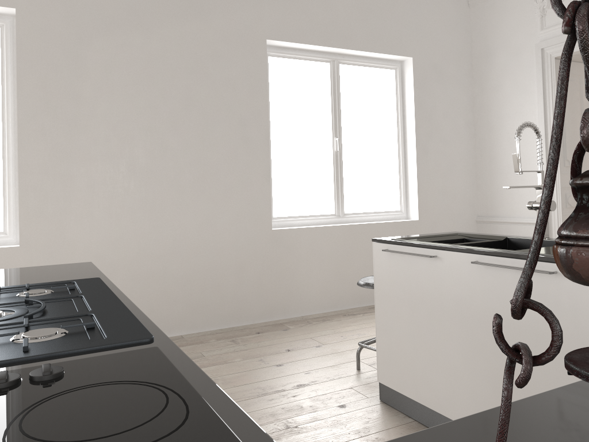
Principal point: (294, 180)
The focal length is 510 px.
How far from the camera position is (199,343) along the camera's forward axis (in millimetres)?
3969

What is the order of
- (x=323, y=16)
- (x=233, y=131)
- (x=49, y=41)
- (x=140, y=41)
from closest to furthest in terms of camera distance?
1. (x=49, y=41)
2. (x=140, y=41)
3. (x=233, y=131)
4. (x=323, y=16)

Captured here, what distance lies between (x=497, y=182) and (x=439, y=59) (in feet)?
4.99

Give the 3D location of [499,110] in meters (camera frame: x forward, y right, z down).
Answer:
(5.62, 2.26, -0.77)

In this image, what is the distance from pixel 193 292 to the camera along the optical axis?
170 inches

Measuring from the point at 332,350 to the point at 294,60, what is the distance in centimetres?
285

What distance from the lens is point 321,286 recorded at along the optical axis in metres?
4.91

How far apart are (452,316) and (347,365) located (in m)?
1.29

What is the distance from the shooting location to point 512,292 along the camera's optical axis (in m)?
2.00

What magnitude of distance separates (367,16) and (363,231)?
2220 millimetres

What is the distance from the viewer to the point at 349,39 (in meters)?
5.17

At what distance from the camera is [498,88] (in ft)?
18.4

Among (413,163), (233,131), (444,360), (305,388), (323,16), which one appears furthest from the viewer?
(413,163)

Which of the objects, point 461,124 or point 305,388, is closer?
point 305,388

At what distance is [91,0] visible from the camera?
404 cm

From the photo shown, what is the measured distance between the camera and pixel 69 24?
3.96m

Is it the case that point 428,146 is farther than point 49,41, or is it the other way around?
point 428,146

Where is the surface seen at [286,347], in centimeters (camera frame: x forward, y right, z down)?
(380, -6, 125)

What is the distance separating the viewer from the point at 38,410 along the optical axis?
2.02ft

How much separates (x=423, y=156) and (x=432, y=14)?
1.62 meters

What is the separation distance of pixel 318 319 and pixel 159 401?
13.6 ft

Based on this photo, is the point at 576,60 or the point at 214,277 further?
the point at 576,60

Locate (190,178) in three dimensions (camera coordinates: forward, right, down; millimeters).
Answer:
(4355, -889, -19)
